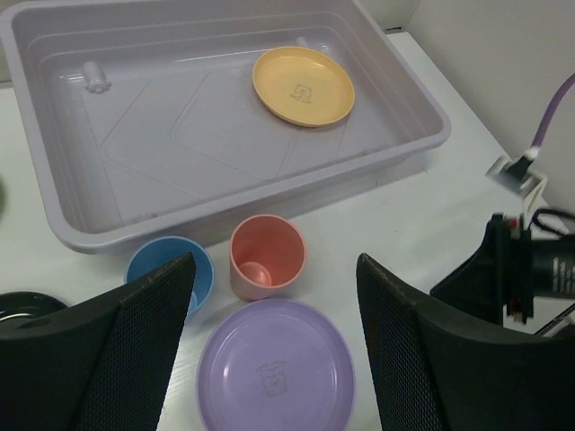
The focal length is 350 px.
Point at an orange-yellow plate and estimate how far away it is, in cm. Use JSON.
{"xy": [302, 85], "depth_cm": 67.9}
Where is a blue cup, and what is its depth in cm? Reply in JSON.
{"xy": [164, 249], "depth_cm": 37.5}
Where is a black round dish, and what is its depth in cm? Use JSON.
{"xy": [21, 307], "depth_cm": 40.3}
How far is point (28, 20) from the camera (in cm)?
47.8
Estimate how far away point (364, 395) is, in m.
0.47
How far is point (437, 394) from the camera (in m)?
0.07
